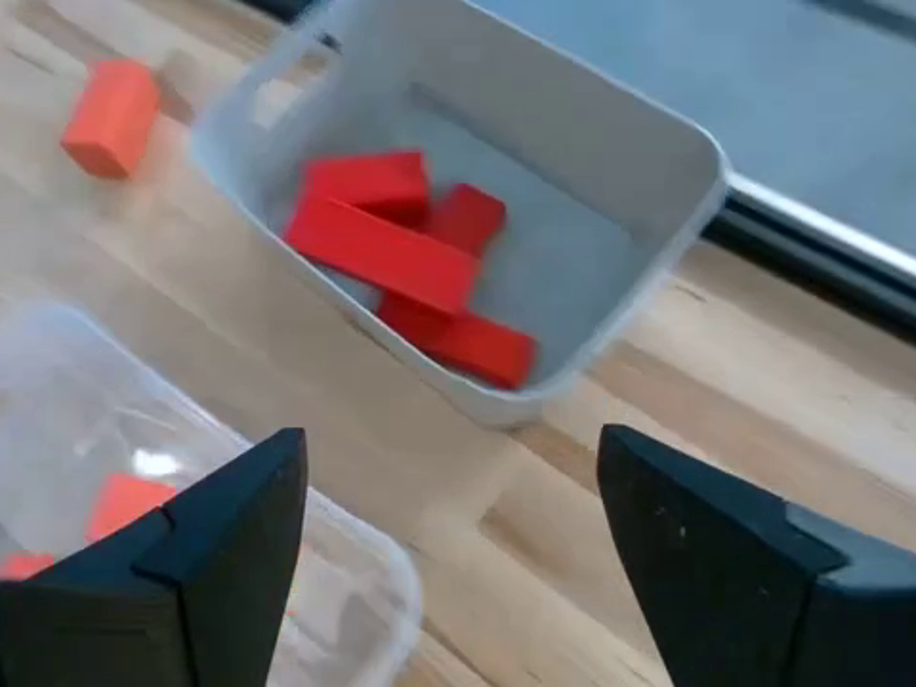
An arrow in the image starts at the orange-red block at (132, 495) and ends at the red block at (340, 237). Ignoring vertical movement, which way does it point, right or left?
=> Right
Seen from the wrist camera, should the robot steer its gripper left or right to approach the orange-red block at (132, 495)?
=> Left
If the image is revealed gradually from the bottom up, which of the orange-red block at (132, 495) or the red block at (340, 237) appears last?
=> The red block
